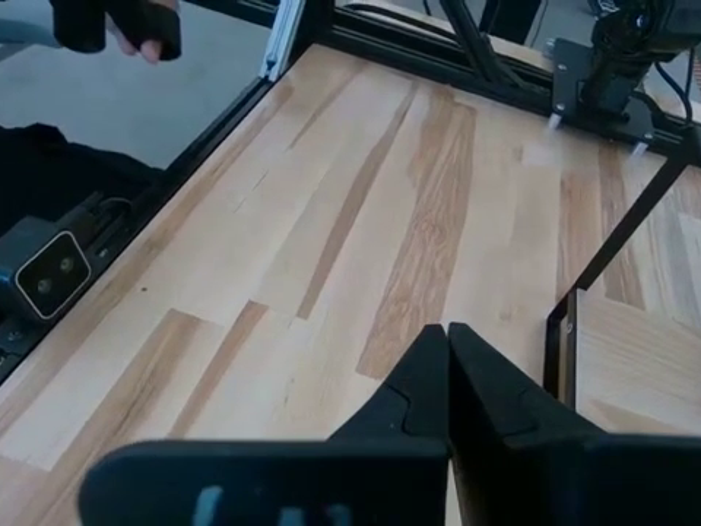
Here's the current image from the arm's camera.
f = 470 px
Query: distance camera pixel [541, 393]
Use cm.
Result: ~7.0cm.
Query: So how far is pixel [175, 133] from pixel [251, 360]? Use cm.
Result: ~25.0cm.
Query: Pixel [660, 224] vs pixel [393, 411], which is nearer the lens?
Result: Pixel [393, 411].
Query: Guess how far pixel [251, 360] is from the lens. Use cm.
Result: ~31.5cm.
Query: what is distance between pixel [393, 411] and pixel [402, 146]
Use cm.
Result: ~44.4cm.
